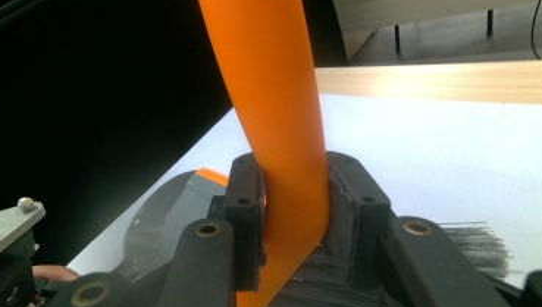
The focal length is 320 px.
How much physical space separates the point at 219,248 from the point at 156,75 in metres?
0.895

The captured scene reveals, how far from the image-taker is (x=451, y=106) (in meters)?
0.335

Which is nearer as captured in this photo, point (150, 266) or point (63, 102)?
point (150, 266)

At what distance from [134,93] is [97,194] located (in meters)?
0.277

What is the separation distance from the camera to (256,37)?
0.076 m

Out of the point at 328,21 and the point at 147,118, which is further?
the point at 328,21

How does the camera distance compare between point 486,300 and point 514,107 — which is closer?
point 486,300

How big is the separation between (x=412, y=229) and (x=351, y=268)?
0.058 feet

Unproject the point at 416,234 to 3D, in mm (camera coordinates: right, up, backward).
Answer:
(31, -17, -67)

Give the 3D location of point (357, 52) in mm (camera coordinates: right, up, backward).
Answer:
(500, 586, -1867)

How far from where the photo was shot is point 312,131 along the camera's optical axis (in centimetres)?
8.8

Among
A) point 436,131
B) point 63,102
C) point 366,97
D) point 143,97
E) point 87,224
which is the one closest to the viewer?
point 436,131

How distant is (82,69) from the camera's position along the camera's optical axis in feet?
2.450

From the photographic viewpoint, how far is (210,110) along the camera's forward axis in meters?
0.998

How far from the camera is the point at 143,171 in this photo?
2.831ft

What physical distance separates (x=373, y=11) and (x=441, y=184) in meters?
1.338

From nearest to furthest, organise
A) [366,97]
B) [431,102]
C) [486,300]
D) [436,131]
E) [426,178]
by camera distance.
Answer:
[486,300], [426,178], [436,131], [431,102], [366,97]

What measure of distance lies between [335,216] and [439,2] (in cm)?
142.3

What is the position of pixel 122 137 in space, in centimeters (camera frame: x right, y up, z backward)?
(-38.6, 4.2, -82.1)

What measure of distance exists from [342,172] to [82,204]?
2.768 feet

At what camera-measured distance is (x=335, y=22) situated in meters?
1.237

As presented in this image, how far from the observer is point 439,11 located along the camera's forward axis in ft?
4.095

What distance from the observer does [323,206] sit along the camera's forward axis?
0.095 metres
